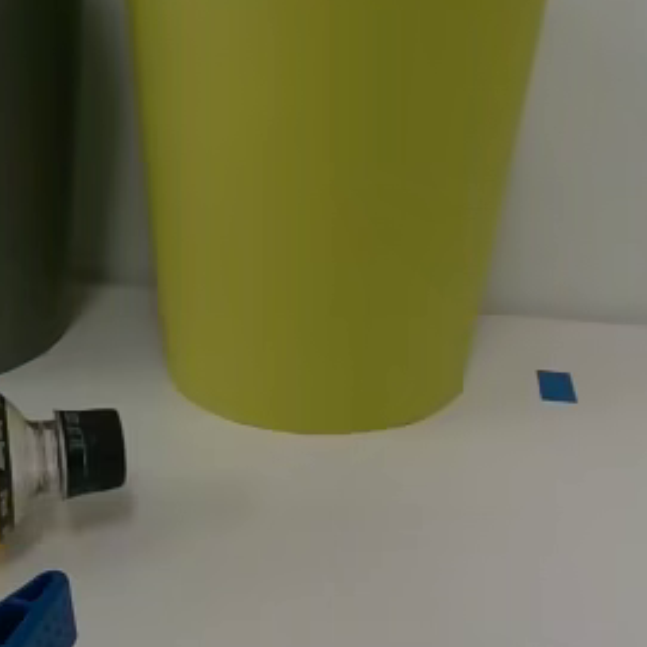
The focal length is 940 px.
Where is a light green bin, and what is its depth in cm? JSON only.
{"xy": [328, 137], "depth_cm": 37.8}
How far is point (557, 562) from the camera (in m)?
0.36
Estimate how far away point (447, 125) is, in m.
0.39
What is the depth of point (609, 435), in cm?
47.0
